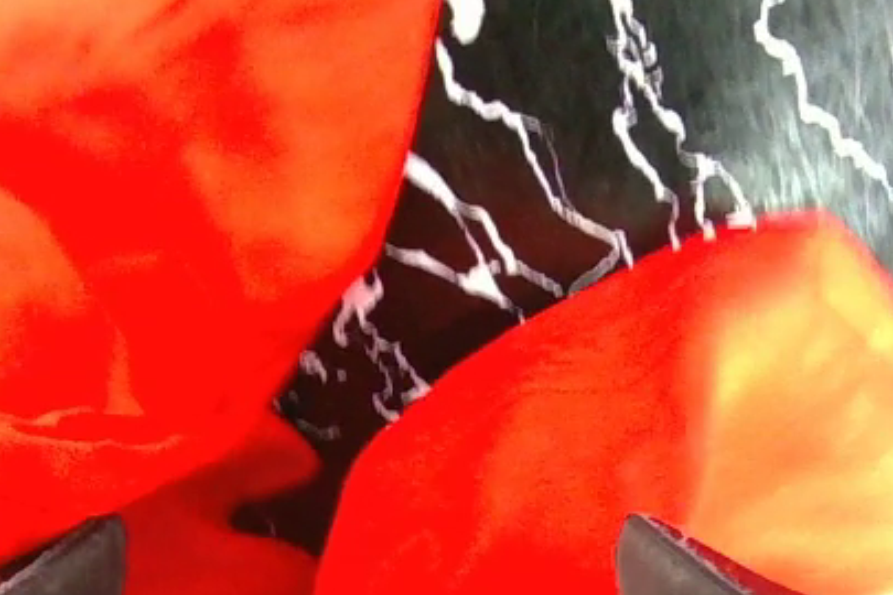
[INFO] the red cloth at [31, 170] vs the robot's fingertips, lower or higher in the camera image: Higher.
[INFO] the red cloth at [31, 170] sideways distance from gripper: 3.3 inches left.
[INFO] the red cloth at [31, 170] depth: 8.4 inches.
